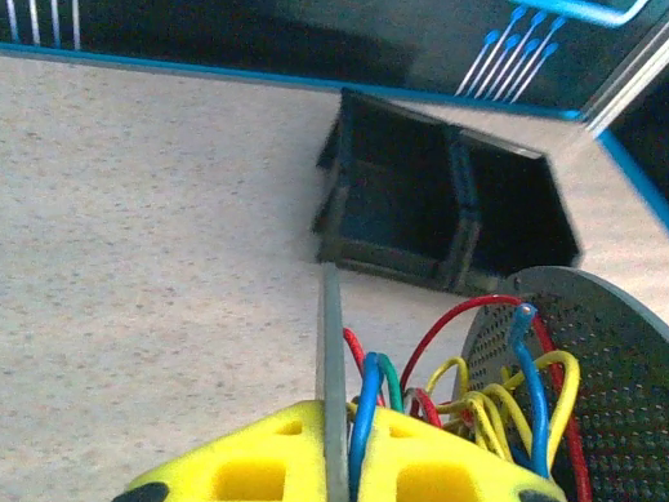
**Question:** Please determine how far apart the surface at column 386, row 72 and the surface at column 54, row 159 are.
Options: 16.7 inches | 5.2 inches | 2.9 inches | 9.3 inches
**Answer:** 16.7 inches

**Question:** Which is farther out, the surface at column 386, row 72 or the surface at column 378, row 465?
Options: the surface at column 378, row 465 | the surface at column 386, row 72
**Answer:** the surface at column 386, row 72

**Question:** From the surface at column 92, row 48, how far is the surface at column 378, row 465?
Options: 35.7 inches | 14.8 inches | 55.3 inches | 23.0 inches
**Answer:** 23.0 inches

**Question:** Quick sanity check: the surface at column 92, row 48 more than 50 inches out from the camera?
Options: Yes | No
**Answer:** No

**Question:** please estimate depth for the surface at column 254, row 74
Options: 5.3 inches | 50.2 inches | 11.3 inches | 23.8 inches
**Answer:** 23.8 inches

